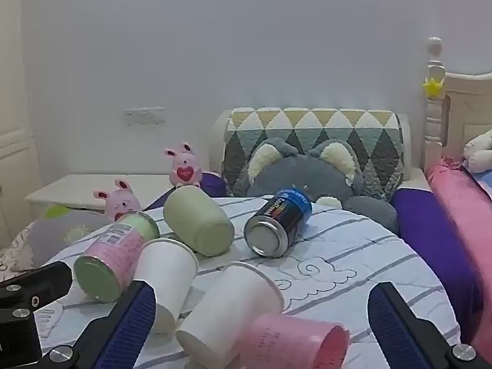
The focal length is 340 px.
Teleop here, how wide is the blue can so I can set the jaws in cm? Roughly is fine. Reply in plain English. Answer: Around 6 centimetres, I'd say.
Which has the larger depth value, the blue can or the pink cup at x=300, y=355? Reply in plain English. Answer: The blue can sits farther back.
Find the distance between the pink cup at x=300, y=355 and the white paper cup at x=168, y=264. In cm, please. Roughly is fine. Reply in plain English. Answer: Just about 18 centimetres.
